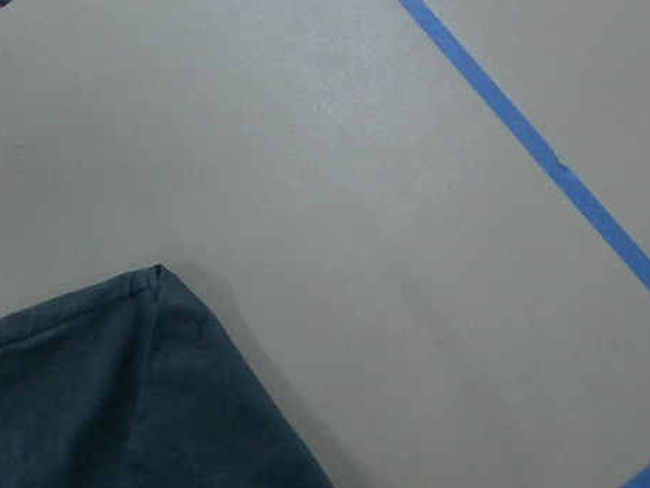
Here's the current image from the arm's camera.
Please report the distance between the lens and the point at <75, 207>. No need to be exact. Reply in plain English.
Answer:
About 357 millimeters.
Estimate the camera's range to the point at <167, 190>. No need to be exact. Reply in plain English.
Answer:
Close to 349 millimeters.
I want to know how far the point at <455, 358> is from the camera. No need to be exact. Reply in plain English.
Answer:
It's about 304 millimeters away.
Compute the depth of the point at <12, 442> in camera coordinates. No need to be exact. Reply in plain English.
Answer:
Maybe 334 millimeters.
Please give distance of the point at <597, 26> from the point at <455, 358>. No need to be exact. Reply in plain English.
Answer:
About 183 millimeters apart.
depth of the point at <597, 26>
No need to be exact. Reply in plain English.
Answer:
Depth: 321 millimeters.
